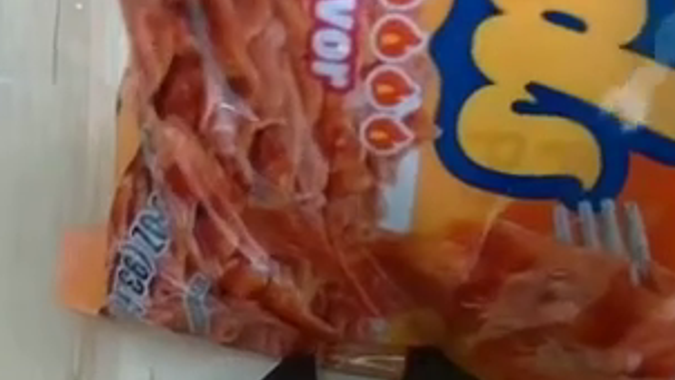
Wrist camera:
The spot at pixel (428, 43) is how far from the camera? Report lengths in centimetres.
Roughly 7.6 centimetres
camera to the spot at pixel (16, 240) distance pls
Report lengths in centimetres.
Roughly 11.5 centimetres
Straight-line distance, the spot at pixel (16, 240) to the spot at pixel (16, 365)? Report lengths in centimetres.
Roughly 2.0 centimetres
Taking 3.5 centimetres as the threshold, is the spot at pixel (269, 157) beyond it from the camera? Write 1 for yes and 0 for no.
1
